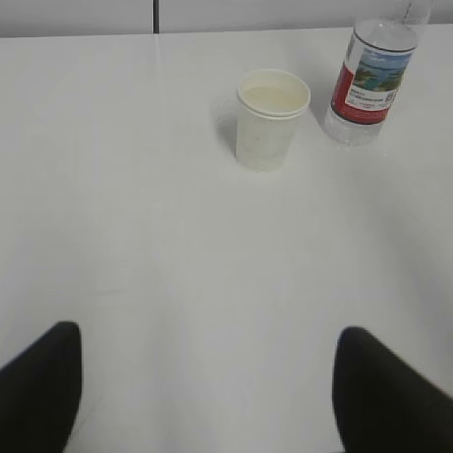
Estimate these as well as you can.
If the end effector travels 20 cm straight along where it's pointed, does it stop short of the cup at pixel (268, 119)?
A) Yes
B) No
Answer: A
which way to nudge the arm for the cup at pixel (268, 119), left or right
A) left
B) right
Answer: B
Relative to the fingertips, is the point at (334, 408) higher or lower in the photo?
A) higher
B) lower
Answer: B
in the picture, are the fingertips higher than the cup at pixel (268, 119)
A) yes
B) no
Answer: B
